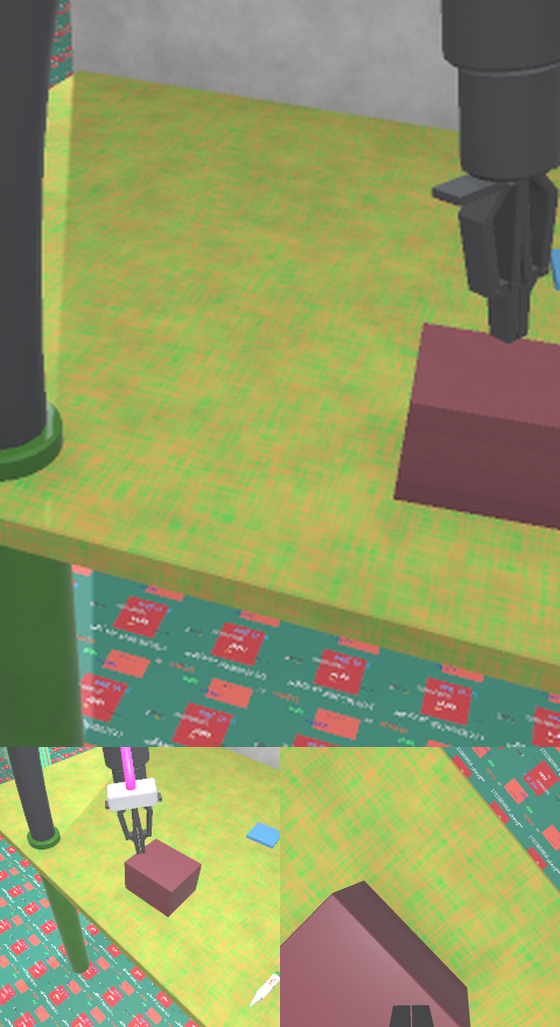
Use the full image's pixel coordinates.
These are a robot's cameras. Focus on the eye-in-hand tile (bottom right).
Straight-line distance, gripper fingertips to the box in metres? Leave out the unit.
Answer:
0.085
